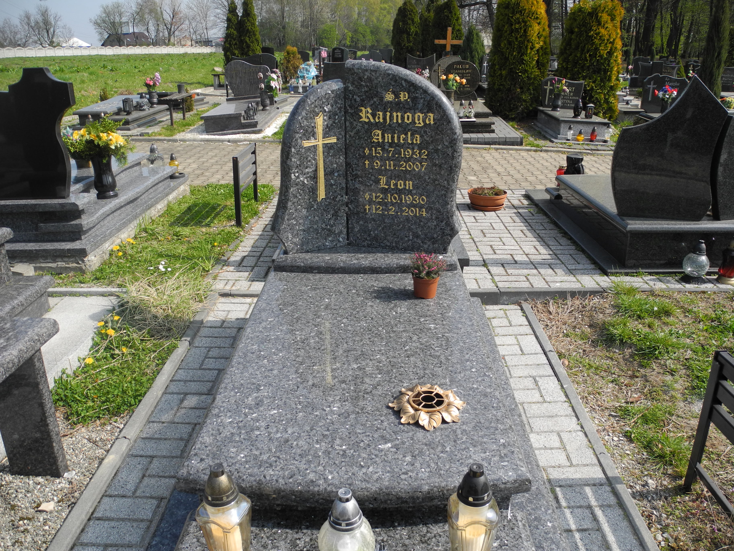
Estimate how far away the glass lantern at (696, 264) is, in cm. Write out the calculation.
Opposite edges: (700, 239), (693, 283)
Physical span ≈ 26.2 cm
Span in pixels = √((700 - 693)² + (283 - 239)²) = 45 px
Focal length ≈ 590 px
Distance = focal length · physical span / span in pixels = 590 · 26.2 / 45 = 343.5 cm
